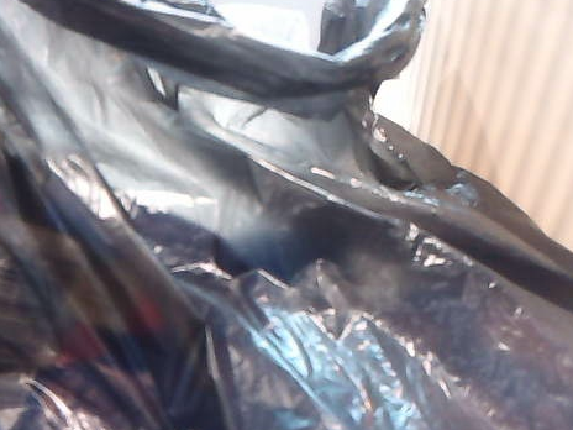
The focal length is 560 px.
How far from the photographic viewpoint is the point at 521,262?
150 millimetres

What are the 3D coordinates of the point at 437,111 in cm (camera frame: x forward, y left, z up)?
(23.2, -6.1, 4.2)

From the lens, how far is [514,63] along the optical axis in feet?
0.639

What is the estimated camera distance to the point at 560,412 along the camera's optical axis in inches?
4.72

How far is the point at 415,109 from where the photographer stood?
243mm

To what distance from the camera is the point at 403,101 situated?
25.0cm

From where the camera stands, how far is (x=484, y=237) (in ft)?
0.479

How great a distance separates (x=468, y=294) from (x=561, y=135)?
8.9 centimetres

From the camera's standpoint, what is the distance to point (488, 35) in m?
0.199

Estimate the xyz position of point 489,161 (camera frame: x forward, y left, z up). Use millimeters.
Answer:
(216, -76, 20)

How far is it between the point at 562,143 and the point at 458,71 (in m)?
0.047

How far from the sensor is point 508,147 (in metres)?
0.209

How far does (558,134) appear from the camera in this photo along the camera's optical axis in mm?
192

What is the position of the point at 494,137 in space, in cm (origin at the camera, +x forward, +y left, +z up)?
(21.2, -7.6, 2.8)
